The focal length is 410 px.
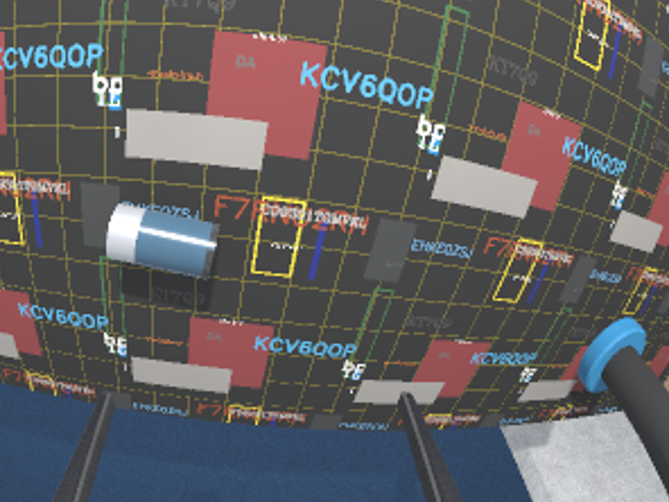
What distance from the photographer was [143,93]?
193 mm

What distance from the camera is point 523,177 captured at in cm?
25.9

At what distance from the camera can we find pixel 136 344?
0.894 feet

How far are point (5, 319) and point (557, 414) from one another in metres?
0.581

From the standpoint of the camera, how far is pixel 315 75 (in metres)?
0.207

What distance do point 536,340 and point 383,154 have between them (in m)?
0.235

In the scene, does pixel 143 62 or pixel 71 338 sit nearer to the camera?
pixel 143 62

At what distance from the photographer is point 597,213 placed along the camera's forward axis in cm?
28.7

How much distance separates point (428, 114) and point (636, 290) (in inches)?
11.99

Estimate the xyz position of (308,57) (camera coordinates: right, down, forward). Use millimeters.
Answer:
(-10, -103, 202)

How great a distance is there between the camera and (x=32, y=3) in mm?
151

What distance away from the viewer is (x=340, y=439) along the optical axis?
5.144 feet

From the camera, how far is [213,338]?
0.918 feet

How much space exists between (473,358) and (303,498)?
1883mm

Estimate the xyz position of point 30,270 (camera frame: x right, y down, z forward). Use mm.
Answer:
(-211, 13, 228)
